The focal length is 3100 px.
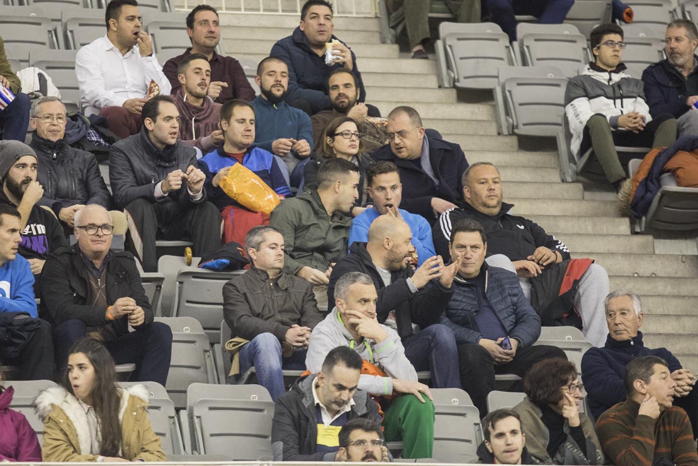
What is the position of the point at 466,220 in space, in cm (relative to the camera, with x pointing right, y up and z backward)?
(55, 6, -1452)

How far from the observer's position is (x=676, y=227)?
17630 millimetres

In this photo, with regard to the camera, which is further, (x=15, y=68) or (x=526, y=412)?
(x=15, y=68)

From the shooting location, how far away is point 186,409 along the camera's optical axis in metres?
12.8

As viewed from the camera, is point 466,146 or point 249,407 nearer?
point 249,407

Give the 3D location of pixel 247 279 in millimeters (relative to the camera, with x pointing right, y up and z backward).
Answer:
(-453, -209, -13779)

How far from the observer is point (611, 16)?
21.8 metres

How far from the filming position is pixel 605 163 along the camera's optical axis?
17811 mm

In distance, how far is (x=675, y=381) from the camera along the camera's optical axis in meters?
13.5

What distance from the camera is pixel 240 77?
18.3m

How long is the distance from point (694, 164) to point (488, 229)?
218cm

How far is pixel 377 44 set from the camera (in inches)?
822

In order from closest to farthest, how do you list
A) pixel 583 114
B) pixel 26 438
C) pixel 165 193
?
1. pixel 26 438
2. pixel 165 193
3. pixel 583 114

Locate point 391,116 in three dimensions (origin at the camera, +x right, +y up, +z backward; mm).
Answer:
(230, 627, -16640)

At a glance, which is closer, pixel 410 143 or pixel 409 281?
pixel 409 281

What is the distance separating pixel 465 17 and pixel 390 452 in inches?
321

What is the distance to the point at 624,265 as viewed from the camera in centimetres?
1716

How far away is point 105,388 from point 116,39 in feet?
20.4

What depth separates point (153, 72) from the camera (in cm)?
1780

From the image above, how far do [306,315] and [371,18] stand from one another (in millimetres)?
7902

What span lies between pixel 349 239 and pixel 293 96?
277 centimetres

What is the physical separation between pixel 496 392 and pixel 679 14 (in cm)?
918

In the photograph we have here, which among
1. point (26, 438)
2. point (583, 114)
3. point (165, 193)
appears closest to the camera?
point (26, 438)
